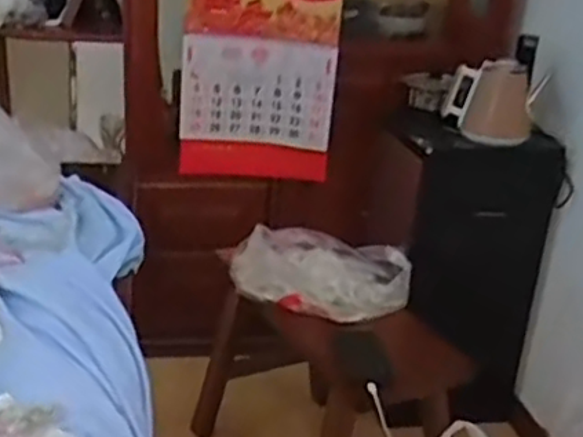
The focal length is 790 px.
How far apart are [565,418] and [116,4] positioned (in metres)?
1.379

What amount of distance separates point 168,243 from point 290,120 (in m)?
0.475

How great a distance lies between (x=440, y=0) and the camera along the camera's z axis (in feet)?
7.020

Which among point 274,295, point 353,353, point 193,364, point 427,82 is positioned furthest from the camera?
point 193,364

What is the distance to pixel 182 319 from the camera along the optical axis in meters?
2.163

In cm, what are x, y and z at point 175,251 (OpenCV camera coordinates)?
(-30.3, 8.7, 206.4)

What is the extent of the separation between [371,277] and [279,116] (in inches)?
19.56

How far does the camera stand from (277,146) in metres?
1.928

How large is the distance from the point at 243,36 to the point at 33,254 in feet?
3.116

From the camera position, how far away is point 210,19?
1.838 metres

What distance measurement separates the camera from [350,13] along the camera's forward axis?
197.8 centimetres

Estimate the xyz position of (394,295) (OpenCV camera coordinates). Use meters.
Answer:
(0.196, 0.147, 1.513)

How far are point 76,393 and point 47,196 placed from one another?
1.757ft

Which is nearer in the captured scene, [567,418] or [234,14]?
[567,418]

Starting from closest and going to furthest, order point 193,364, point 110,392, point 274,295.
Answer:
point 110,392 → point 274,295 → point 193,364

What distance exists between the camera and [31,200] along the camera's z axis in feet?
4.006

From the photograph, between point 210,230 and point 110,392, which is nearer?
point 110,392

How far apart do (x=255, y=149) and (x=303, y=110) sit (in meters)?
0.165

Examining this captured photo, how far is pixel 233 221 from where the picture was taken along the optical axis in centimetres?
203.6

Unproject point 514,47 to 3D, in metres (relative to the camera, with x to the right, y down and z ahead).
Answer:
(0.516, -0.395, 1.860)

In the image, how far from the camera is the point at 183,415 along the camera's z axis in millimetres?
1886

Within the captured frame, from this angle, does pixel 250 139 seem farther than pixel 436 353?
Yes

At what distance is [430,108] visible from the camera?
5.917 ft
